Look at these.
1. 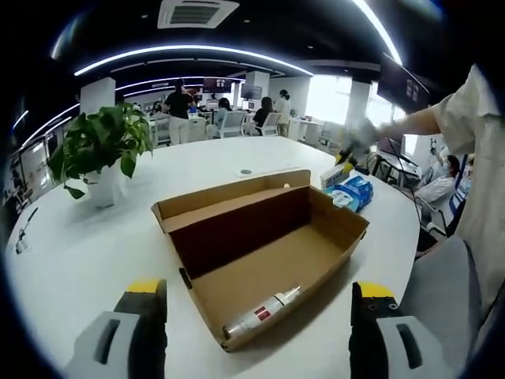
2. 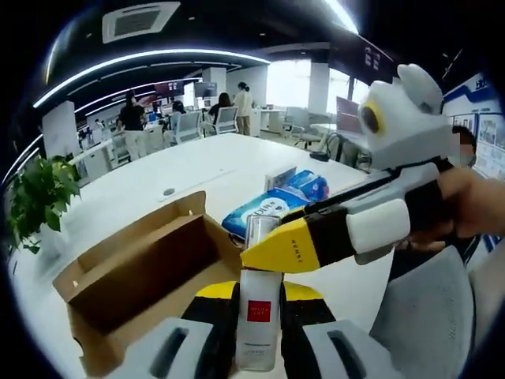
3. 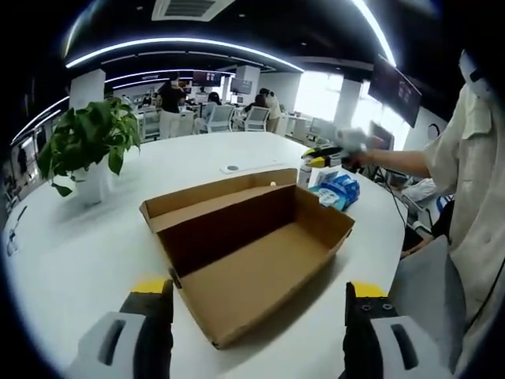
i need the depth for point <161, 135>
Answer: 84.9 inches
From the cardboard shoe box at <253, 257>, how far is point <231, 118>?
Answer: 108.9 inches
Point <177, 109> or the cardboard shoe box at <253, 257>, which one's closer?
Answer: the cardboard shoe box at <253, 257>
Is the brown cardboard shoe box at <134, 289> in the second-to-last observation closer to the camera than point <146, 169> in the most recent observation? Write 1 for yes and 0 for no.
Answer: 1
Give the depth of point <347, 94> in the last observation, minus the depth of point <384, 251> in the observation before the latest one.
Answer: 133.3 inches
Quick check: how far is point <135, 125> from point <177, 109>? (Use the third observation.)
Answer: 91.0 inches
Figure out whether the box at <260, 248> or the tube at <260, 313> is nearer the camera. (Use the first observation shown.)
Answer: the tube
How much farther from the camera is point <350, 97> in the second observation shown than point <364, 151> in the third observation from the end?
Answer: 15.2 inches
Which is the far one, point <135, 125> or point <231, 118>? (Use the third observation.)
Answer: point <231, 118>
